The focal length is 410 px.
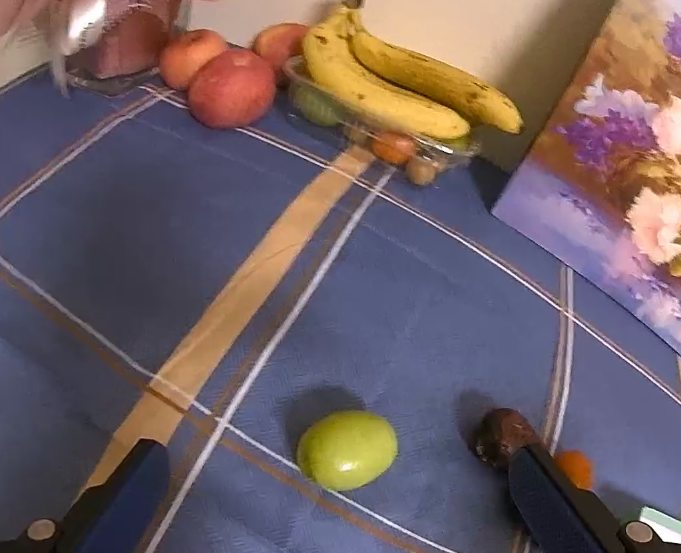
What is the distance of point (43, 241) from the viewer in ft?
0.724

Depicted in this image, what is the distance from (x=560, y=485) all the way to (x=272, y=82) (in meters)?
0.351

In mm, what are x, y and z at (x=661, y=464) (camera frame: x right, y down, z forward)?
(282, 153, 246)

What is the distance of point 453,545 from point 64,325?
252 mm

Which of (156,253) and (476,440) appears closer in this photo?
(476,440)

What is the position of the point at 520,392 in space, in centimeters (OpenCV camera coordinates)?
(12.4, 7.7, 25.3)

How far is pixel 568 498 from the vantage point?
70 mm

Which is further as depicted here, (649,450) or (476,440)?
(649,450)

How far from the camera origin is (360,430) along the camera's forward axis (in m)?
0.179

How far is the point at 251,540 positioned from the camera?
16.0 centimetres

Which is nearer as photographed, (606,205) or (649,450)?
(649,450)

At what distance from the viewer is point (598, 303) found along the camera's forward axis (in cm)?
34.1

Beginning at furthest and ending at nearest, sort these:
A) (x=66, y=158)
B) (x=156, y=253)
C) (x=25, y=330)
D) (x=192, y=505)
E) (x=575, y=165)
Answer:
1. (x=575, y=165)
2. (x=66, y=158)
3. (x=156, y=253)
4. (x=25, y=330)
5. (x=192, y=505)

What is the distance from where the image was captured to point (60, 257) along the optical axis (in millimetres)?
218

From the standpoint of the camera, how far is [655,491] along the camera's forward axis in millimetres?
229

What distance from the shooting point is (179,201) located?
0.271m

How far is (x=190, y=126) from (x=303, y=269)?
0.179 metres

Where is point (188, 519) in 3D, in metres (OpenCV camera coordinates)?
(-0.072, 0.112, 0.158)

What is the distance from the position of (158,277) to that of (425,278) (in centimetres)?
18.0

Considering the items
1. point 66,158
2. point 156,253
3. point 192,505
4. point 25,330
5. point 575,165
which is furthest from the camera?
point 575,165

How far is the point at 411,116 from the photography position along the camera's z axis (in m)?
0.319

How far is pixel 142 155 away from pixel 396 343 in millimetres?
241

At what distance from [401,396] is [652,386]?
275mm
